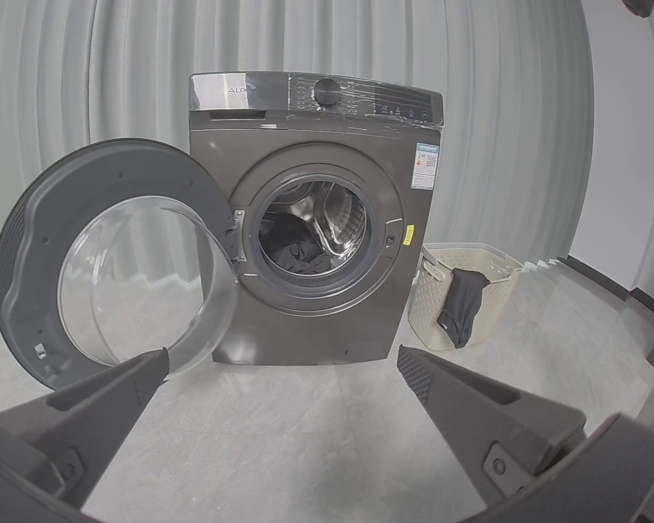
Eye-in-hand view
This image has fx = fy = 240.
the point at (408,38) vs the point at (362,208) nearer:
The point at (362,208).
the point at (362,208) distance from the point at (444,147):
33.2 inches.
3D distance between the point at (499,171) and the point at (90,86):
85.3 inches.
the point at (444,147) depth from viewpoint:
44.7 inches.
